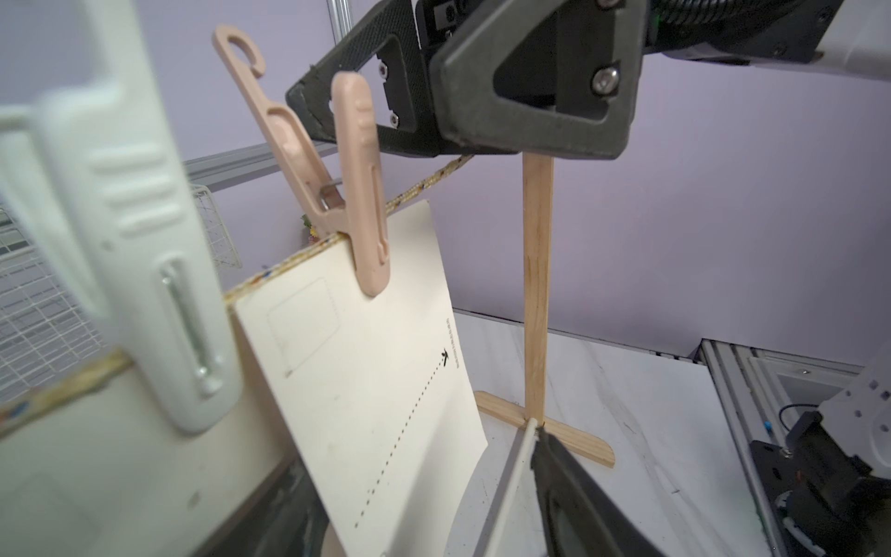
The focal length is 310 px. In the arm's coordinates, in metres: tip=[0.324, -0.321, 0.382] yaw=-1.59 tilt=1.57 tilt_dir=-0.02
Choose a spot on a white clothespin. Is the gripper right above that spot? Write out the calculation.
White clothespin: at (97, 192)
Where the gripper would land: below the image
Offset right in the image ≈ -0.043 m
Offset up in the image ≈ -0.017 m, after correcting for the viewing angle (in raw pixels, the point is above the landing spot)
Image right, in the arm's axes = (cos(yaw), sin(yaw)) = (cos(-1.59), sin(-1.59)) = (-0.019, -1.000)
Image up, in the arm's axes = (-sin(yaw), cos(yaw)) = (1.000, -0.019)
Move = offset right * image right + offset up * image up = -0.043 * (-0.019, -1.000) + (-0.017) * (1.000, -0.019) = (-0.016, 0.043) m
Target = tip + move = (0.324, -0.321) + (-0.016, 0.043) = (0.308, -0.278) m
Length of the move = sqrt((-0.016)^2 + 0.043^2) = 0.046 m
Lined up (within 0.02 m)? 0.046 >= 0.02, so no
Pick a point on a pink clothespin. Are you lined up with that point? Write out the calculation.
Pink clothespin: at (357, 217)
Where the gripper would land: below the image
Offset right in the image ≈ -0.017 m
Offset up in the image ≈ 0.025 m
Image right, in the arm's axes = (cos(yaw), sin(yaw)) = (cos(-1.59), sin(-1.59)) = (-0.019, -1.000)
Image up, in the arm's axes = (-sin(yaw), cos(yaw)) = (1.000, -0.019)
Move = offset right * image right + offset up * image up = -0.017 * (-0.019, -1.000) + 0.025 * (1.000, -0.019) = (0.025, 0.017) m
Target = tip + move = (0.324, -0.321) + (0.025, 0.017) = (0.349, -0.304) m
Length of the move = sqrt(0.025^2 + 0.017^2) = 0.030 m
Lined up (within 0.02 m)? 0.030 >= 0.02, so no
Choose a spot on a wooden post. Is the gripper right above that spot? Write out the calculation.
Wooden post: at (533, 200)
Where the gripper would land: below the image
Offset right in the image ≈ 0.096 m
Offset up in the image ≈ 0.248 m
Image right, in the arm's axes = (cos(yaw), sin(yaw)) = (cos(-1.59), sin(-1.59)) = (-0.019, -1.000)
Image up, in the arm's axes = (-sin(yaw), cos(yaw)) = (1.000, -0.019)
Move = offset right * image right + offset up * image up = 0.096 * (-0.019, -1.000) + 0.248 * (1.000, -0.019) = (0.246, -0.101) m
Target = tip + move = (0.324, -0.321) + (0.246, -0.101) = (0.570, -0.422) m
Length of the move = sqrt(0.246^2 + (-0.101)^2) = 0.266 m
Lined up (within 0.02 m)? 0.266 >= 0.02, so no
